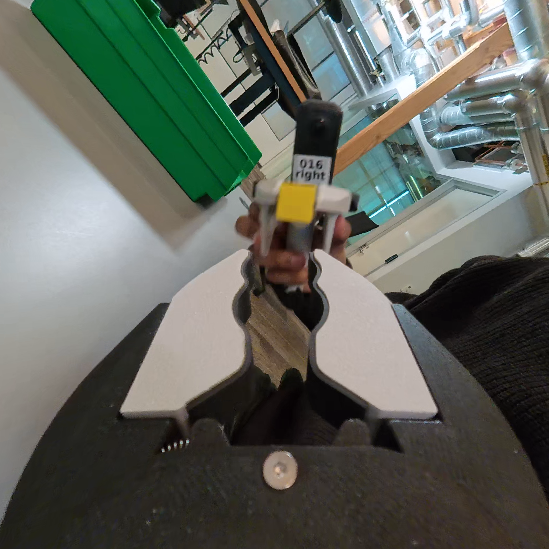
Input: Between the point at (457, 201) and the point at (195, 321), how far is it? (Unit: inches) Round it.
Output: 167in
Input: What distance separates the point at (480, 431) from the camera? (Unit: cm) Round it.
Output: 6cm
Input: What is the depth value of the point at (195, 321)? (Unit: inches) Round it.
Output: 3in
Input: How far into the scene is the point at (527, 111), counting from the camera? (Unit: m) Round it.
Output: 2.15m
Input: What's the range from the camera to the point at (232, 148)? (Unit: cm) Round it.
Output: 37cm
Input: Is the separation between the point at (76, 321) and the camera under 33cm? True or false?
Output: true
